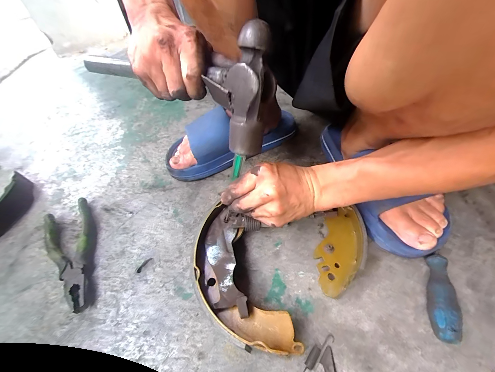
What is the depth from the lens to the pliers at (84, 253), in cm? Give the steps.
Opposite edges: (51, 214), (79, 313)
Physical size across the line of sight ≈ 15.8 cm
Size in pixels = √((79 − 51)² + (313 − 214)²) = 103 px
Focal length ≈ 230 px
Depth = focal length × physical size / size in pixels = 230 × 15.8 / 103 = 35.3 cm
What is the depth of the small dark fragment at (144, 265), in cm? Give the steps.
Opposite edges: (151, 257), (136, 273)
Physical size across the line of sight ≈ 3.2 cm
Size in pixels = √((151 − 136)² + (273 − 257)²) = 22 px
Depth = focal length × physical size / size in pixels = 230 × 3.2 / 22 = 33.5 cm
